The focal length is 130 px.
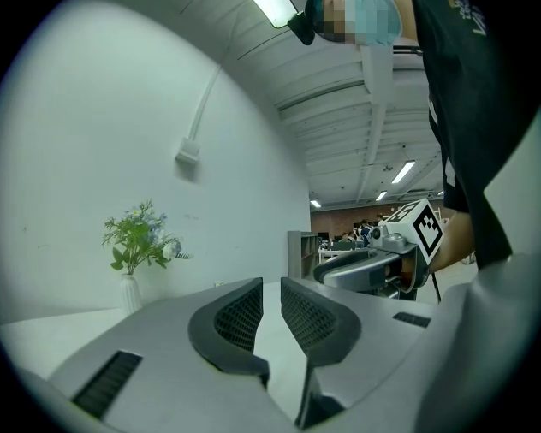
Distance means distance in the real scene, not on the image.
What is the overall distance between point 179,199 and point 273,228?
0.76 meters

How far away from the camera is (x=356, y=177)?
3.60 meters

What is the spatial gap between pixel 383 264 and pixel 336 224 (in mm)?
5227

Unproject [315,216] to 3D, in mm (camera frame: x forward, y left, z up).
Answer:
(4968, -1785, 17)

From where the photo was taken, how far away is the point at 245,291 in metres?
0.09

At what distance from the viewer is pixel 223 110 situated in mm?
663

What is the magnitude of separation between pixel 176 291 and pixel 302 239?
119.8cm

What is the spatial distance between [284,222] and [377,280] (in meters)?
1.18

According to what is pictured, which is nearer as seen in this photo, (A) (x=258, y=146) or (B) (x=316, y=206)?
(A) (x=258, y=146)

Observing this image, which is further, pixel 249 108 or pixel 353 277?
pixel 249 108

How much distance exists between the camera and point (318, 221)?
4928 mm

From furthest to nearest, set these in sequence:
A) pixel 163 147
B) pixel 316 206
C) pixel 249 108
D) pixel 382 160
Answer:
pixel 316 206
pixel 382 160
pixel 249 108
pixel 163 147

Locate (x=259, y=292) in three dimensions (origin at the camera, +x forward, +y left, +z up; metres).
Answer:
(0.103, 0.009, -0.066)

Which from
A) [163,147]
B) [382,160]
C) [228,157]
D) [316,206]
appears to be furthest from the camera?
[316,206]

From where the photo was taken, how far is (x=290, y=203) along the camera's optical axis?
4.841 feet

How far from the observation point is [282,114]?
4.943ft

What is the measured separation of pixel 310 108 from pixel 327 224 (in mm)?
4265

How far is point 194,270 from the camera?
1.568ft

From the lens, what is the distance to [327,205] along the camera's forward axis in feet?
16.71

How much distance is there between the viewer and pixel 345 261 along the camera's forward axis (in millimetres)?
206

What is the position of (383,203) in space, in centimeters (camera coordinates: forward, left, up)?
(412.6, -448.0, 52.5)

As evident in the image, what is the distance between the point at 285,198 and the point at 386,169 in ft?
9.02

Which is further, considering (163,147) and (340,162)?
(340,162)
